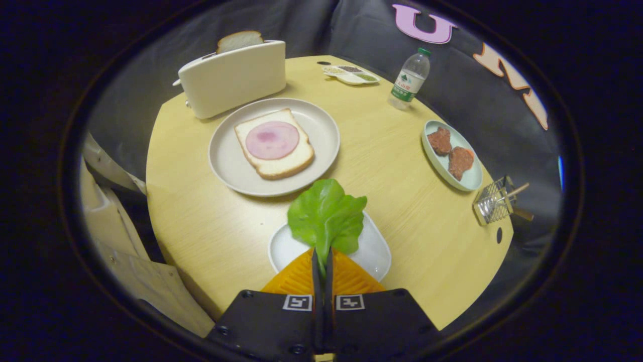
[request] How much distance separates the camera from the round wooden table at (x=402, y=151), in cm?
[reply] 29.4 cm
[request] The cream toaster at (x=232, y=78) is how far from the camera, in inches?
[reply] 7.6 in
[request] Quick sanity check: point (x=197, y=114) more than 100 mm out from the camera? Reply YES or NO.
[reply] YES
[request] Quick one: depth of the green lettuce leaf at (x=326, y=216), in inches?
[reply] 5.7 in
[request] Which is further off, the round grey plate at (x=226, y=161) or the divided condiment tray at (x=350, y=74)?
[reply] the divided condiment tray
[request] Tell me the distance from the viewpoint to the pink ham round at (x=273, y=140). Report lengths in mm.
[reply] 222 mm
